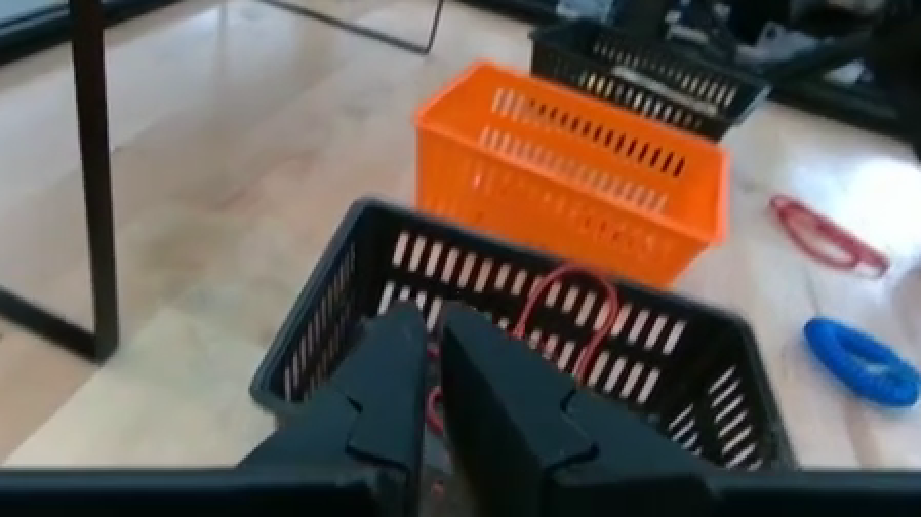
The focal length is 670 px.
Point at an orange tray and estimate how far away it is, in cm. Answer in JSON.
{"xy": [587, 156], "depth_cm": 40.1}
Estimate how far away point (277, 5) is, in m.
0.601
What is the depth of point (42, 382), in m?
0.236
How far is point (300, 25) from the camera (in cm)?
57.3
